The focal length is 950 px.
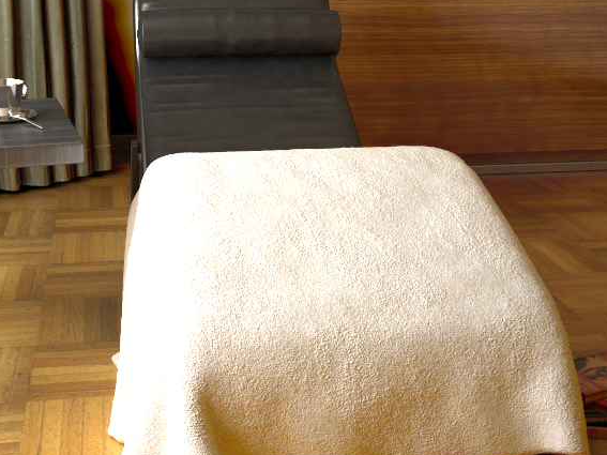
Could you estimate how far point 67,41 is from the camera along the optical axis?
10.9 feet

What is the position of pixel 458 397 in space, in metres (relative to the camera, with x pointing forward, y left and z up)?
(1.44, -0.22, -0.24)

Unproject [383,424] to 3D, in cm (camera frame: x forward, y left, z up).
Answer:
(141, -11, -27)

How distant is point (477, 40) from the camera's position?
350 cm

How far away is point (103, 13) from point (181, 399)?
7.70 ft

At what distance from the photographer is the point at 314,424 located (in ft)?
4.57

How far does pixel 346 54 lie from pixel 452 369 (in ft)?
7.04

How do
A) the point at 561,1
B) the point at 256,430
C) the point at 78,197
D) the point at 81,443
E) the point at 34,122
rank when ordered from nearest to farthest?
the point at 256,430 → the point at 81,443 → the point at 34,122 → the point at 78,197 → the point at 561,1

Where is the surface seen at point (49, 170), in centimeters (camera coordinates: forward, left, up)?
(339, 92, 20)

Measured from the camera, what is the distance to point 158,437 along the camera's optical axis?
1395 mm

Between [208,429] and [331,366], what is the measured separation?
194 millimetres

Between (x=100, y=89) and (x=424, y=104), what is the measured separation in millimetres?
1210

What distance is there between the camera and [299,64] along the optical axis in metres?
2.66

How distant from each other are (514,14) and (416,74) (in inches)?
16.9

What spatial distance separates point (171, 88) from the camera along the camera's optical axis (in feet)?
8.30

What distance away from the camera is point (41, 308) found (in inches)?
93.0

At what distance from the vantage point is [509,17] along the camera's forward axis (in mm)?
3498

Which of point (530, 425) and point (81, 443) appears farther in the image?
point (81, 443)

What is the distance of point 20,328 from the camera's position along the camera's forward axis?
225 cm

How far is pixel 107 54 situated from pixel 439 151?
2.17 metres

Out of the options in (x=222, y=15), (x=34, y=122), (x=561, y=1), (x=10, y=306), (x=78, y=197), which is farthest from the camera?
(x=561, y=1)

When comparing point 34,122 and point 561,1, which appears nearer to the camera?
point 34,122

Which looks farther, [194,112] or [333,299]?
[194,112]
